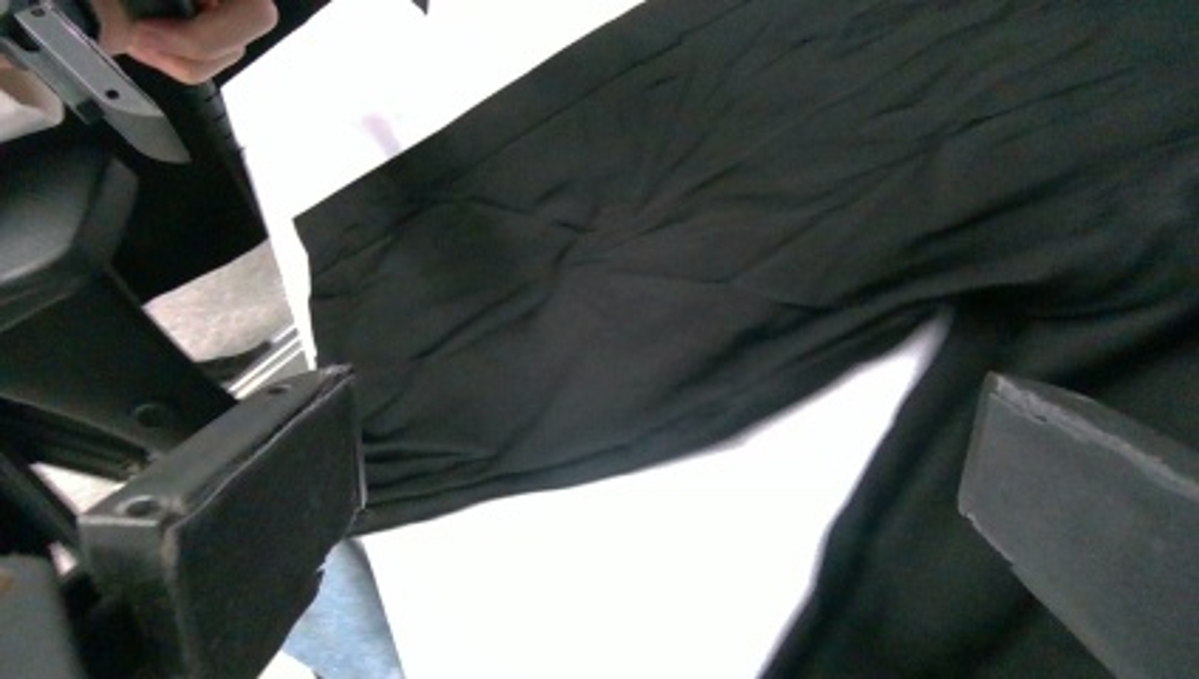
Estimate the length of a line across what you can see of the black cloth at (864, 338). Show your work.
Actual span ≈ 28.5 cm
Endpoints: (318, 338), (1186, 338)
Span in pixels = 1186 − 318 = 868 px
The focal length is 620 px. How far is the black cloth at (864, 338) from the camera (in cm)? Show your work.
Distance from the camera = focal length × actual span / span in pixels = 620 × 28.5 / 868 = 20.4 cm
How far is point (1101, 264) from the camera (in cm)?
15.7
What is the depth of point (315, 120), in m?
0.348
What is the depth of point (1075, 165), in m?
0.172
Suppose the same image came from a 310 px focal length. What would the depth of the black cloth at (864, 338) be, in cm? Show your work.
Distance from the camera = focal length × actual span / span in pixels = 310 × 28.5 / 868 = 10.2 cm
